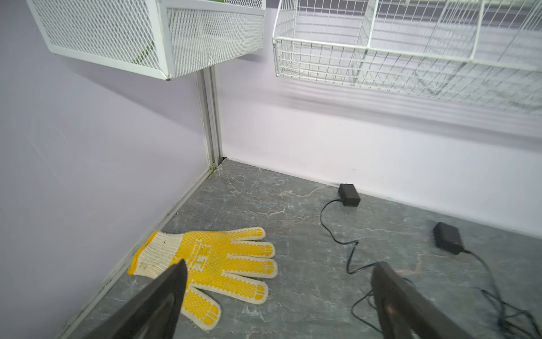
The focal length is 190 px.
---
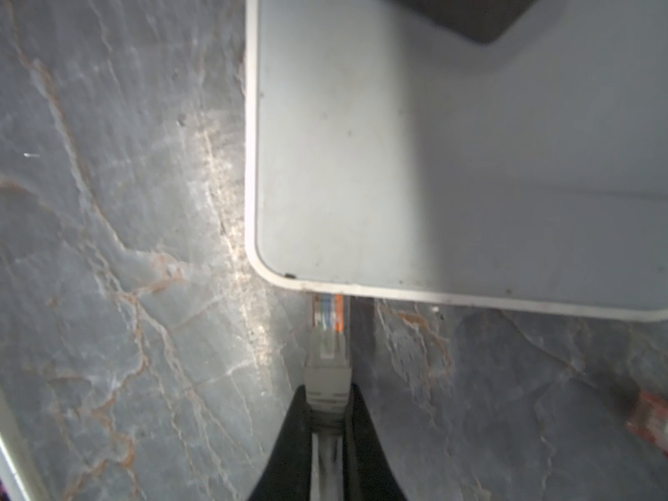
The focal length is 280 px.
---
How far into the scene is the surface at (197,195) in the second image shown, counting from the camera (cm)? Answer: The surface at (197,195) in the second image shown sits 8.7 cm from the camera.
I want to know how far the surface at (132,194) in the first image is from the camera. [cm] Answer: Relative to the camera, the surface at (132,194) in the first image sits at a depth of 34.4 cm.
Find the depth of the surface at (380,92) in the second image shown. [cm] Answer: From where the picture was taken, the surface at (380,92) in the second image shown is about 7.0 cm away.
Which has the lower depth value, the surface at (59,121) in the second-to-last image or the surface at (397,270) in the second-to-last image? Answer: The surface at (59,121) in the second-to-last image and the surface at (397,270) in the second-to-last image differ in depth, and the closer of them is the surface at (59,121) in the second-to-last image.
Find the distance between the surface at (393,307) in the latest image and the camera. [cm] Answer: Measured from the camera, the surface at (393,307) in the latest image is 9.2 cm away.
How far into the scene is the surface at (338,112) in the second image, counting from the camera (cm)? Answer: The distance from the camera to the surface at (338,112) in the second image is 7.0 cm.
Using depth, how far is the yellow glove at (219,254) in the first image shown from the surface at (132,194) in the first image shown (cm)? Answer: The surface at (132,194) in the first image shown lies at a distance from the yellow glove at (219,254) in the first image shown of about 18.8 cm.
